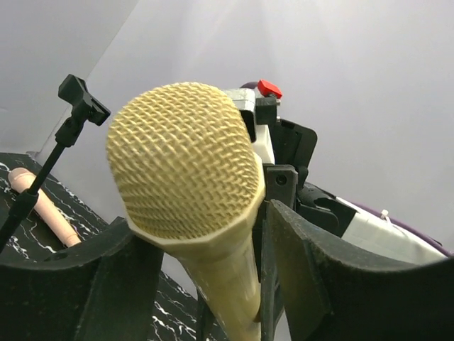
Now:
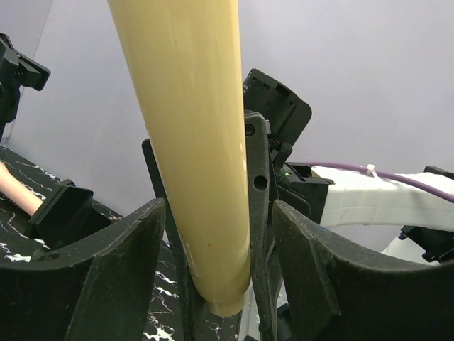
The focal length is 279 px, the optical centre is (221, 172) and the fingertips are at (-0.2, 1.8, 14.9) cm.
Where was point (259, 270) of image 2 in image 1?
[267, 295]
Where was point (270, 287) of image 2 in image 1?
[274, 310]
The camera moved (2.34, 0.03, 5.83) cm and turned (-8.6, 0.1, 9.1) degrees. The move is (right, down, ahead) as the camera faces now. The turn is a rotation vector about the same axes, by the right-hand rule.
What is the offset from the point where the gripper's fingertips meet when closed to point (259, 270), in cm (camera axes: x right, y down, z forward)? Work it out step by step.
Match in image 1: (267, 295)
Lens distortion: small
Corrected for the turn = (267, 295) rotated by (8.6, -0.1, -9.1) degrees = (279, 240)
Shift in y = 240 − 270 = -30 px
Pixels from centre = 240 − 172 = 68 px
Depth = (focal length × move down − pixels from centre × move ahead) / shift = (279 × 0.03 − 68 × 5.83) / (-30) = (8.37 − 396.44) / (-30) = -388.07 / (-30) = 12.9 cm
Right of the camera = (x − centre x) × depth / focal length = (259 − 221) × 12.9 / 279 = 1.8 cm
Down from the camera = (y − centre y) × depth / focal length = (270 − 172) × 12.9 / 279 = 4.5 cm
From the fingertips = (right, down, depth) − fingertips = (1.8, 4.5, 12.9) − (-0.2, 1.8, 14.9) = (2.0, 2.7, -2.0) cm
Between the fingers? maybe
